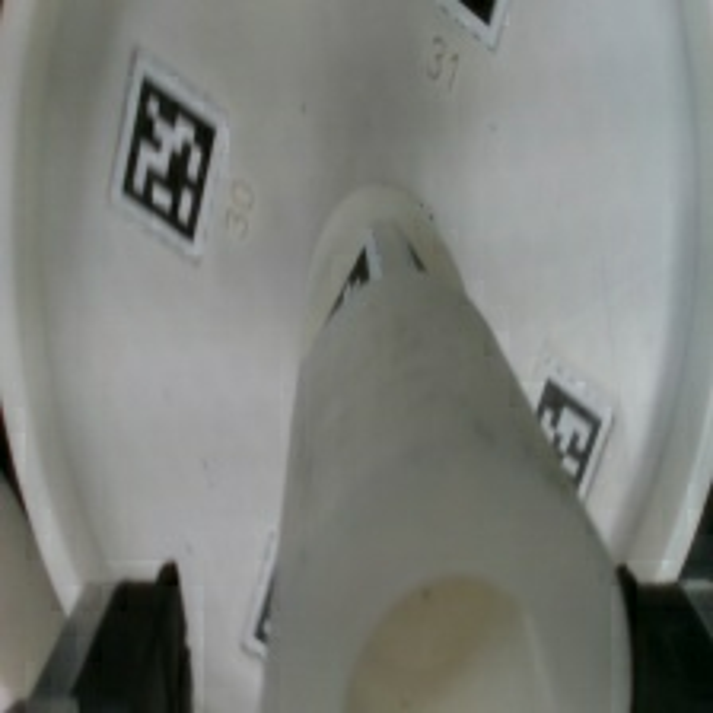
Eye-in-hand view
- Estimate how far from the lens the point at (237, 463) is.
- Roughly 6.0 inches
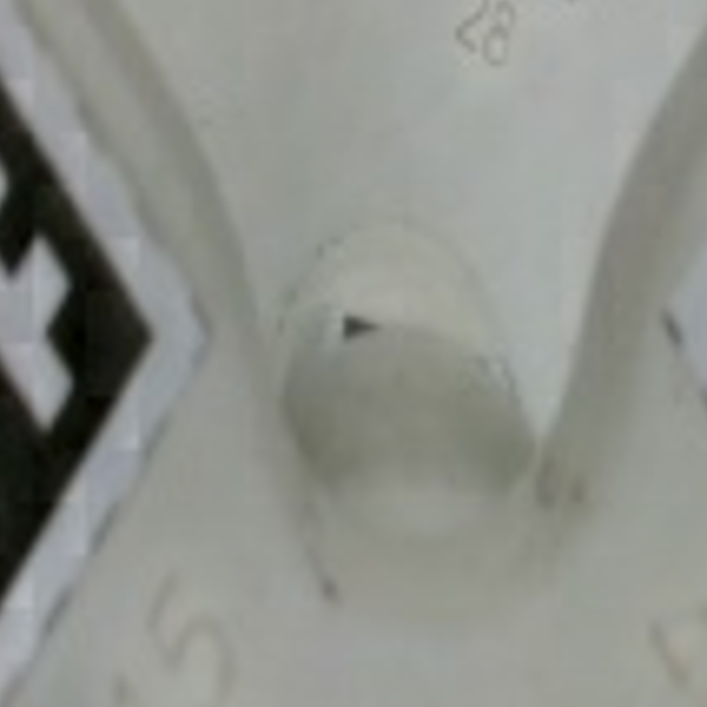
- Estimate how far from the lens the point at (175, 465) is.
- Roughly 2.1 inches
